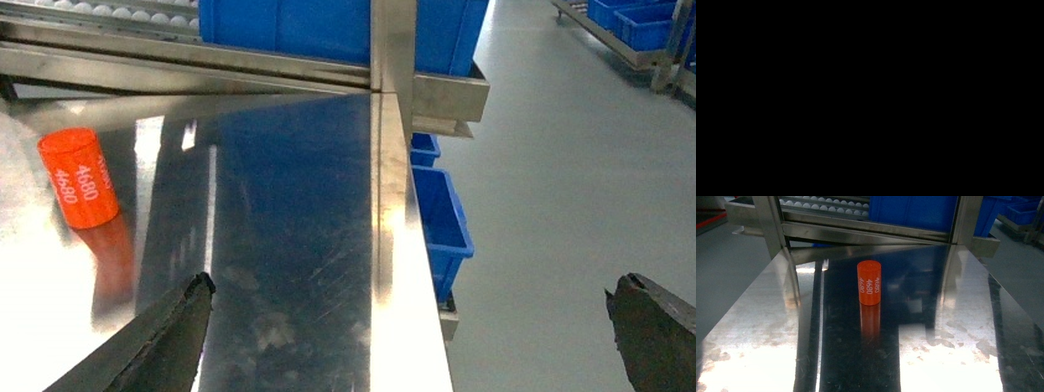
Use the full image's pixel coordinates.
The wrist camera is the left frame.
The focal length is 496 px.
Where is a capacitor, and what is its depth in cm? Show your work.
Location: (78, 178)
Edges: (63, 128), (95, 227)
Size in pixels = sqrt((95 - 63)^2 + (227 - 128)^2) = 104 px
Real size: about 9.5 cm
Depth = focal length * real size / size in pixels = 496 * 9.5 / 104 = 45.3 cm
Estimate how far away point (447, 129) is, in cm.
86.5
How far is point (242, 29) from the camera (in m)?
0.804
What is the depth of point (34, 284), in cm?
39.5
